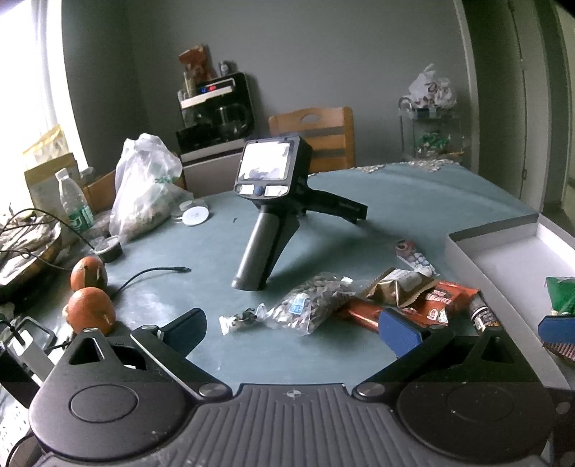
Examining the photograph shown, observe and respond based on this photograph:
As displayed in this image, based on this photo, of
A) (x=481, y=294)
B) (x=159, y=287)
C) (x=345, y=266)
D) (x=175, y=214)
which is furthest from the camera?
(x=175, y=214)

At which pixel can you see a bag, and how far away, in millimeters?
(144,190), 558 millimeters

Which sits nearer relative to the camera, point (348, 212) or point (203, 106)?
point (348, 212)

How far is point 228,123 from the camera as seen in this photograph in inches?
47.00

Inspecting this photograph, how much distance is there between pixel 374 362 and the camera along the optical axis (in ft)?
0.679

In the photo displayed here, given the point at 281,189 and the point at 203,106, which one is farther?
the point at 203,106

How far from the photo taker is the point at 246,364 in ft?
0.757

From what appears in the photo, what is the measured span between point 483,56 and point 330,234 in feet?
7.922

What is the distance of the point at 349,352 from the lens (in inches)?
8.76

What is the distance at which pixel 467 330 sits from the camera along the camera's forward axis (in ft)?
0.662

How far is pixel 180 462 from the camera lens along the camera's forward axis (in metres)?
0.033

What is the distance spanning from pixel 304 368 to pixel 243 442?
19.3cm

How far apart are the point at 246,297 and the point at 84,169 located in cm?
102.6

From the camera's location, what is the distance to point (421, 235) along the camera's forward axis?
355 millimetres

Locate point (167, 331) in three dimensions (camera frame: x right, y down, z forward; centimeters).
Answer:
(-5.5, 3.7, 10.3)

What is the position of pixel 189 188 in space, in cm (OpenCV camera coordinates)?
(-49.7, -27.8, 118.8)

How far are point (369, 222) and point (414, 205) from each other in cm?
10.2

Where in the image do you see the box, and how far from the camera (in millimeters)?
[510, 258], 261 millimeters

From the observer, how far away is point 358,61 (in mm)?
1179

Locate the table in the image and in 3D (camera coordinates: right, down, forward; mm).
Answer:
(413, 216), at (194, -50, 405)

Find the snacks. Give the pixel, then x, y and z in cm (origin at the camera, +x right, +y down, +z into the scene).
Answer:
(362, 302), at (6.9, 5.6, 25.7)
